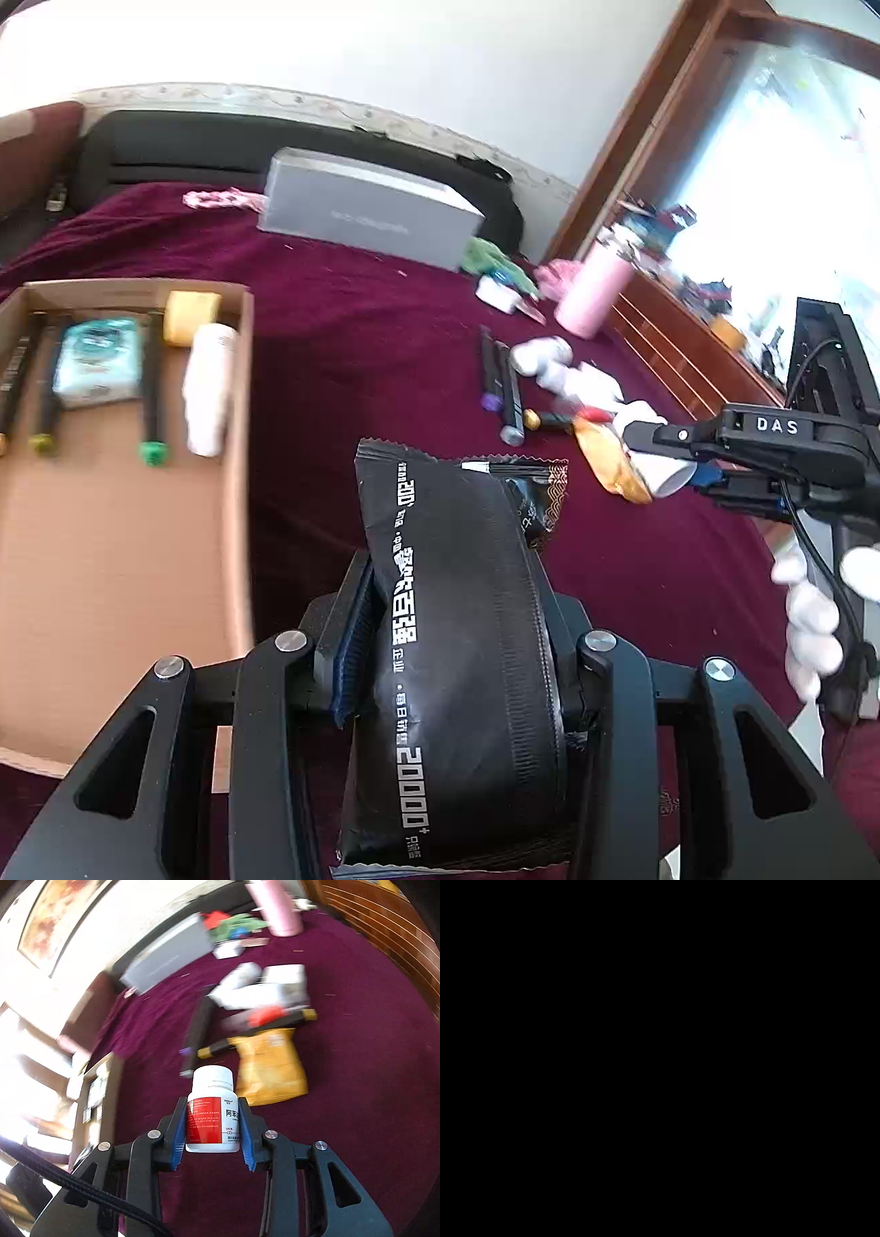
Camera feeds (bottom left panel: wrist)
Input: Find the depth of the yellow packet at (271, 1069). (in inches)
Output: 5.9 in
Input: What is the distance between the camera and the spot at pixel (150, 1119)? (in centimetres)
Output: 23.6 cm
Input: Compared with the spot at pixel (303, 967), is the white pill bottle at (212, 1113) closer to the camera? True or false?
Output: true
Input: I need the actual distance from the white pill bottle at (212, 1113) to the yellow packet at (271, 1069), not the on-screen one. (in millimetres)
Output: 81 mm
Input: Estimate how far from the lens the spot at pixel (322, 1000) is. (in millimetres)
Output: 173 mm
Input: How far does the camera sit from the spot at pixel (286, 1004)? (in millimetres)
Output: 174 mm
